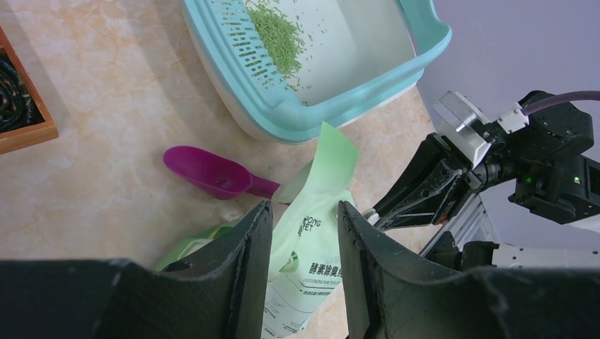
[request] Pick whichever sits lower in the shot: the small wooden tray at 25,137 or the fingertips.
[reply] The fingertips.
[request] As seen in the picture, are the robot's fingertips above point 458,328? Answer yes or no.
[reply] Yes.
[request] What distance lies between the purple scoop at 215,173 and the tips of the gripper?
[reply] 0.313 meters.
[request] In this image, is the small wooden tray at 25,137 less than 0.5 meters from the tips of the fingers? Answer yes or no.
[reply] Yes.
